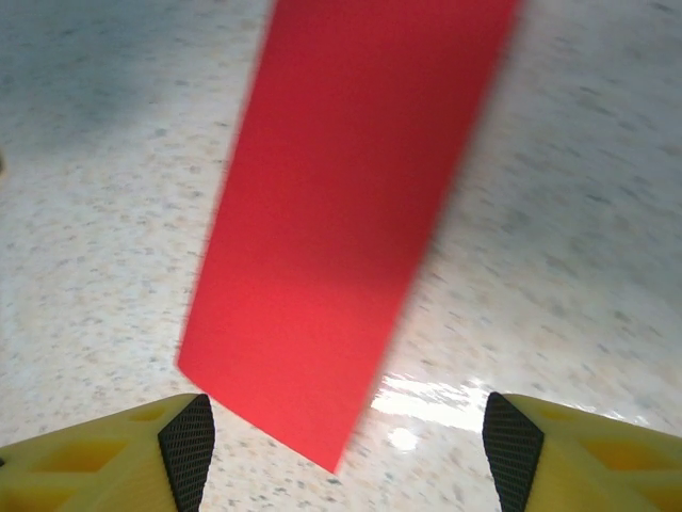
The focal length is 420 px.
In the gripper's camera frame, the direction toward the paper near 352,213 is up.
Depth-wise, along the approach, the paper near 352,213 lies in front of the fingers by 9 centimetres.
